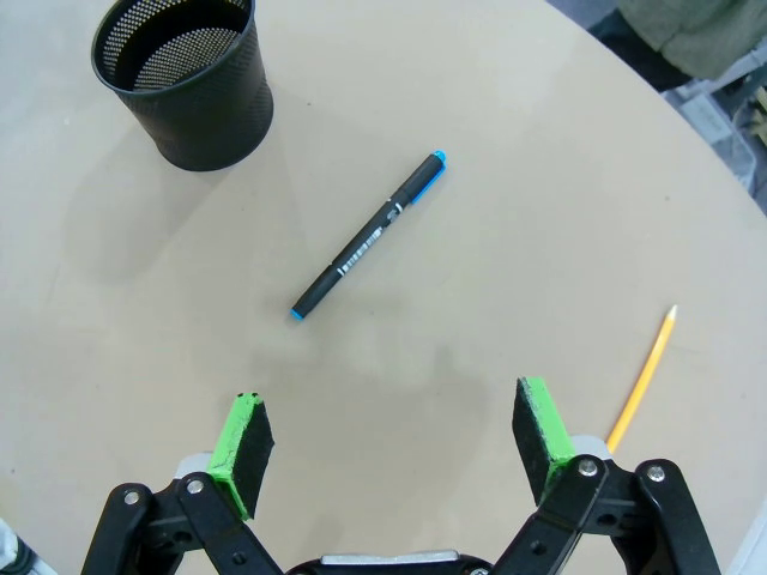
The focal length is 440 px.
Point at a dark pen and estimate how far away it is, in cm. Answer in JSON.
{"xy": [429, 170], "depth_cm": 25.2}
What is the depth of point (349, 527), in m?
0.24
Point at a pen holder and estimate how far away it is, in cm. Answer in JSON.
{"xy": [180, 60], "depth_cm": 22.1}
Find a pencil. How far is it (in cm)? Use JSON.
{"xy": [669, 320], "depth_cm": 27.3}
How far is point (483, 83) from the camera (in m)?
0.27
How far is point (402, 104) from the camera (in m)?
0.26
